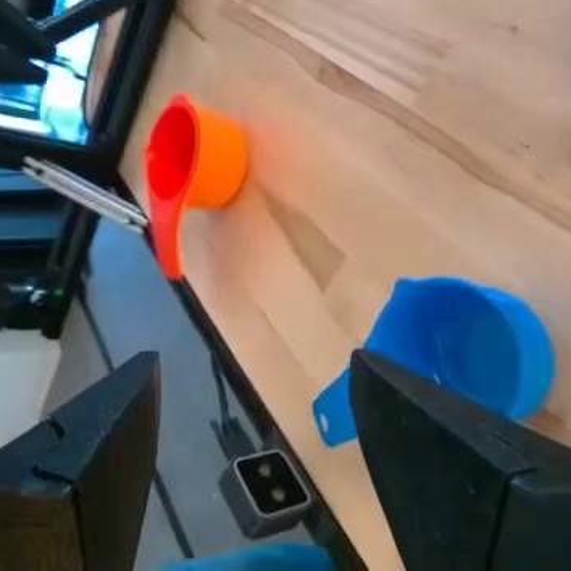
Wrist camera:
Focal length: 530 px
1. If this image were projected onto a thin screen and watched from in front of the screen, would the blue cup at pixel [457, 329] appear to the right or left of the orange cup at pixel [195, 157]?
Right.
2. Which side of the blue cup at pixel [457, 329] is the midpoint between the orange cup at pixel [195, 157] and the blue cup at pixel [457, 329], right or left?
Left.
3. Dragging both straight at the camera, does the orange cup at pixel [195, 157] reach it before the blue cup at pixel [457, 329]?
No.
4. Would the blue cup at pixel [457, 329] need a longer hook than the orange cup at pixel [195, 157] to pull it in to the camera?
No.
